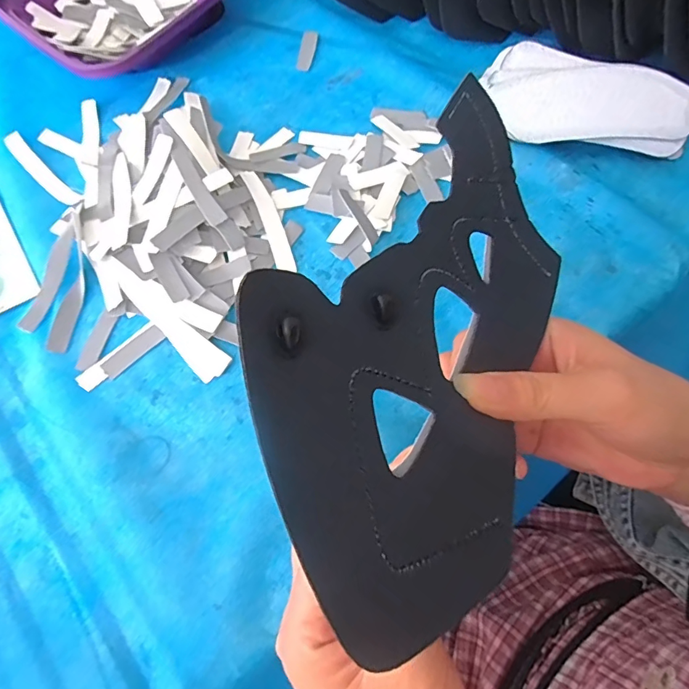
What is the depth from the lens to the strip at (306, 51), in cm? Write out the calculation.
Edge pixels: (311, 31), (303, 71)
Real span parallel to the image plane ≈ 3.8 cm
Apparent span = √((311 − 303)² + (71 − 31)²) = 41 px
Focal length ≈ 460 px
Distance from the camera = focal length × real span / apparent span = 460 × 3.8 / 41 = 42.6 cm
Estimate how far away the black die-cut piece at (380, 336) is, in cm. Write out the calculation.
Edge pixels: (467, 75), (463, 617)
Real span parallel to the image plane ≈ 21.0 cm
Apparent span = √((467 − 463)² + (617 − 75)²) = 542 px
Distance from the camera = focal length × real span / apparent span = 460 × 21.0 / 542 = 17.8 cm
